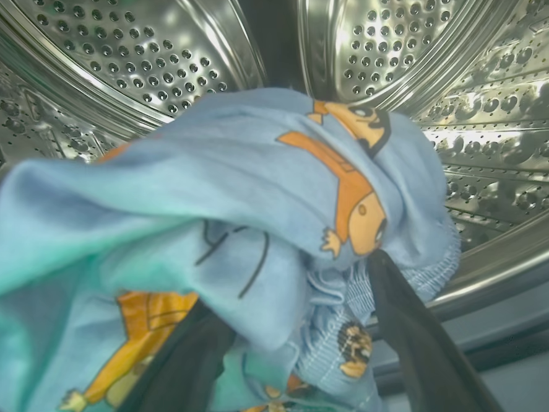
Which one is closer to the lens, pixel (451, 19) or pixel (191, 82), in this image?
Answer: pixel (451, 19)
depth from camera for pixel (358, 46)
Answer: around 30.5 cm
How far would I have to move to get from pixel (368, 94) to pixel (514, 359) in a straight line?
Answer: around 30.7 cm
